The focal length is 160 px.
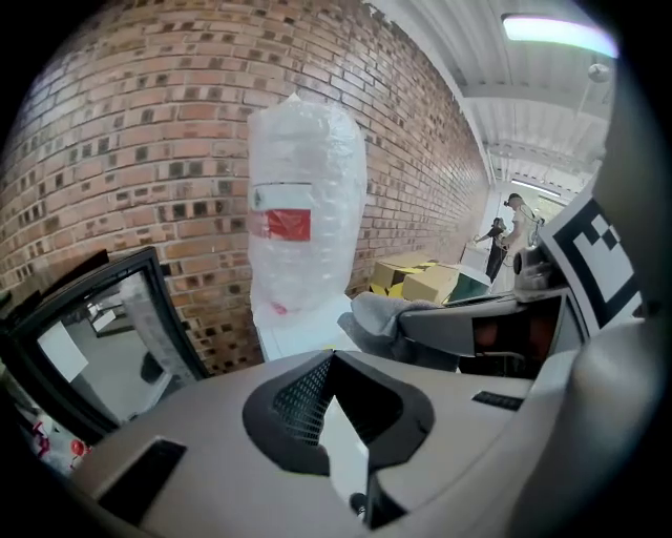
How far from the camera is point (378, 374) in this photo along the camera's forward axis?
67 millimetres

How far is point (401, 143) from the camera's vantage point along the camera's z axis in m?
0.715

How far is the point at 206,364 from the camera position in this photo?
19.13 inches

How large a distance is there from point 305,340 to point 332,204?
11.94 inches

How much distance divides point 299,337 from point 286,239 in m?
0.231

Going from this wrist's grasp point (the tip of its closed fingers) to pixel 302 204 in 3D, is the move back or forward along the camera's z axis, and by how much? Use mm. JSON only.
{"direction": "forward", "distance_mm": 140}

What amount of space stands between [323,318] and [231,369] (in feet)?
1.916

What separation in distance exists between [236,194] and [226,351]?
0.600 meters

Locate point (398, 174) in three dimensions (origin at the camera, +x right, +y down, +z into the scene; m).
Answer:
(0.335, -0.497, 0.769)

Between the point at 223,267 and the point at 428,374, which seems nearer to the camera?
the point at 428,374

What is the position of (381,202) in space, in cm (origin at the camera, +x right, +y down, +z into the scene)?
(22.3, -31.8, 75.0)

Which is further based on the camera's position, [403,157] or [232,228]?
[403,157]

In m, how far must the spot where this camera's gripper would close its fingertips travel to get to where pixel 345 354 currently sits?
0.019

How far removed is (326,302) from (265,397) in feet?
0.998

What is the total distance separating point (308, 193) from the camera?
0.246 meters

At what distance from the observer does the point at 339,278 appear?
0.341 meters

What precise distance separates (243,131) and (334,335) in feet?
2.169

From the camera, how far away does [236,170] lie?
0.398m

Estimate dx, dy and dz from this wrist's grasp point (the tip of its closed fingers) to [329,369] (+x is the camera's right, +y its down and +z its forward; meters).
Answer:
(-0.013, 0.013, -0.019)

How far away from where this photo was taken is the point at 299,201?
247mm

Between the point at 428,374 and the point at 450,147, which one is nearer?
the point at 428,374

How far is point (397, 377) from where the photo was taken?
6.3 centimetres

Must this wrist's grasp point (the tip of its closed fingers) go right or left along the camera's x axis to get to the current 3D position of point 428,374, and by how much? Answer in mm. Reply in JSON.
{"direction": "right", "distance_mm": 36}

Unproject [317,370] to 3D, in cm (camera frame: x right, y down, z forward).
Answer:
(-1.1, 6.0, 8.0)

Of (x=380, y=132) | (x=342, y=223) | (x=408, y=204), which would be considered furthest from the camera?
(x=408, y=204)

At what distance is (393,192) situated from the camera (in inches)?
30.80

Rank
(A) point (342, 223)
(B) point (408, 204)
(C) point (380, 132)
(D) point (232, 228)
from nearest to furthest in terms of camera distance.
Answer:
1. (A) point (342, 223)
2. (D) point (232, 228)
3. (C) point (380, 132)
4. (B) point (408, 204)
